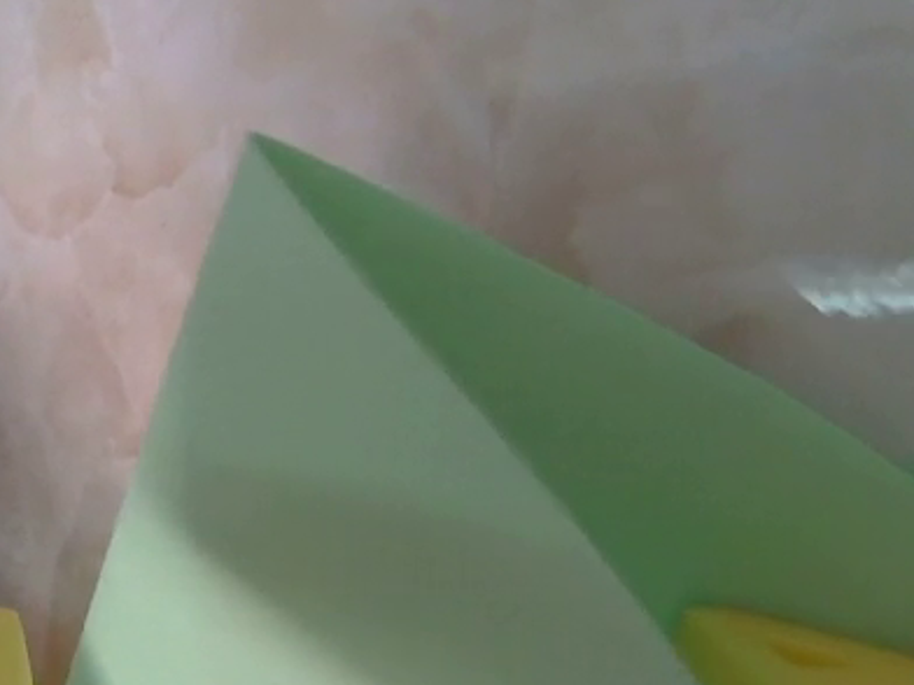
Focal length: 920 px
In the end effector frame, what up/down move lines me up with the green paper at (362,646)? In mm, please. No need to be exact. up 7 millimetres
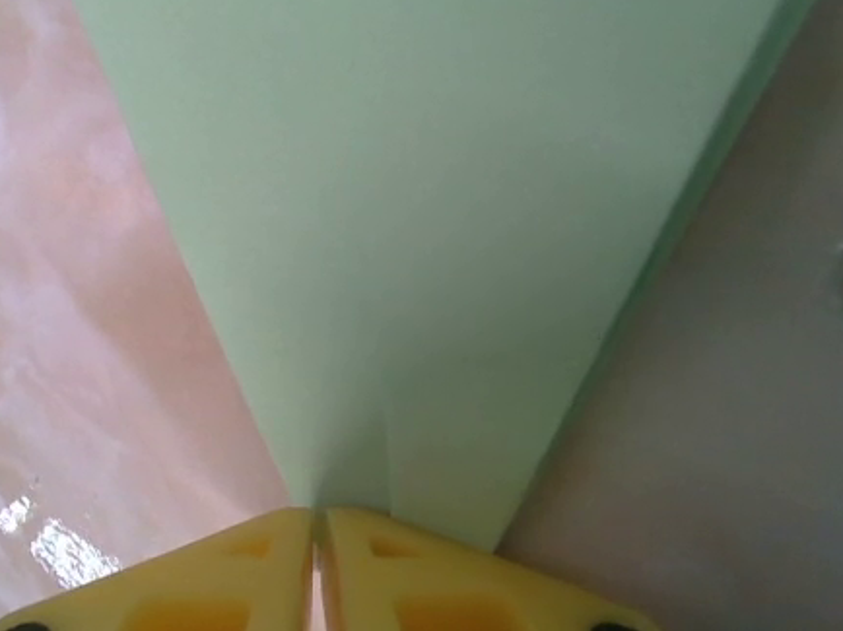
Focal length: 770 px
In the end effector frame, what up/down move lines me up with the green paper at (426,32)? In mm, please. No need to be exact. up 61 millimetres
